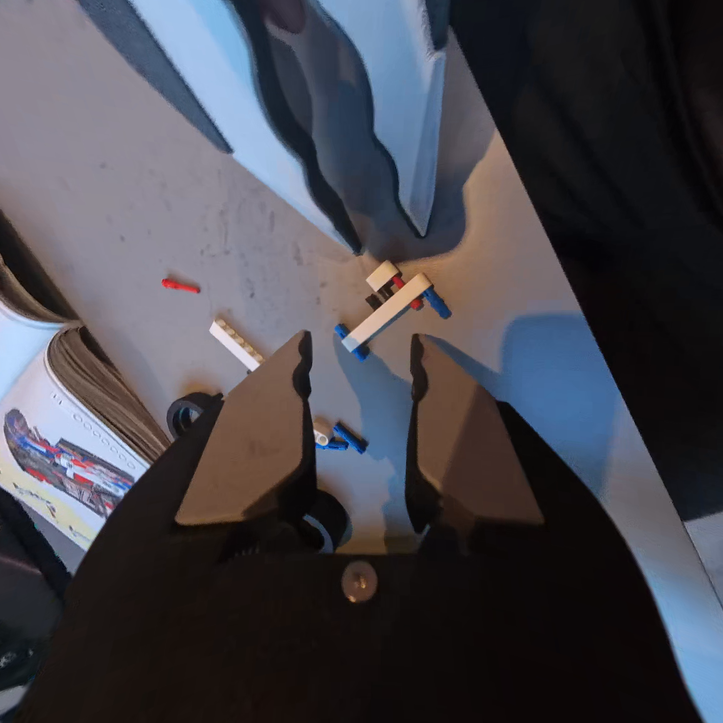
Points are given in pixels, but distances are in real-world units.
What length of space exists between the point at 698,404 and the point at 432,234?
0.237m

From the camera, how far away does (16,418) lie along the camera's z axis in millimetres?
245

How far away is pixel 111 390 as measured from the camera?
0.234m

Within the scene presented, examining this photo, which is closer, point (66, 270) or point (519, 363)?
point (519, 363)

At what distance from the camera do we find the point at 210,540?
0.193 feet

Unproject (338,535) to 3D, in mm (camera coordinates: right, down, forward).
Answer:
(-15, 110, 196)

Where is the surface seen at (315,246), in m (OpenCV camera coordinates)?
(-0.024, -0.061, 0.165)

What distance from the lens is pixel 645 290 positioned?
217mm

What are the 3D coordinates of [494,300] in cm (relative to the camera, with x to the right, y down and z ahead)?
(6.2, -2.9, 14.5)

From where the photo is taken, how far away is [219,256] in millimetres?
186

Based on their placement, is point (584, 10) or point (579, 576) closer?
point (579, 576)

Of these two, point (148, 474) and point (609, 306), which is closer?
point (148, 474)

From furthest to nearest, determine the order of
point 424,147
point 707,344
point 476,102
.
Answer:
point 707,344
point 476,102
point 424,147

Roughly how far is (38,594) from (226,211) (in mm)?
546

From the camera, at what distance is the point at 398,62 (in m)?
0.084

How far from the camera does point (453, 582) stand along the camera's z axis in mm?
49

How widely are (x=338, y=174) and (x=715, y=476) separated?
1.106ft

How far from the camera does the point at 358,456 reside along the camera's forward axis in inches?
7.63

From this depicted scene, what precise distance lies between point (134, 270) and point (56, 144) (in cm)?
9.0

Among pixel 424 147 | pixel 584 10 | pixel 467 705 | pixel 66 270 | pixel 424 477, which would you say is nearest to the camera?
pixel 467 705

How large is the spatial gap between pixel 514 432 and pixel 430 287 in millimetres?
86

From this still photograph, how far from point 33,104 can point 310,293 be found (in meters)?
0.219

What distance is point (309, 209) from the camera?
128 millimetres
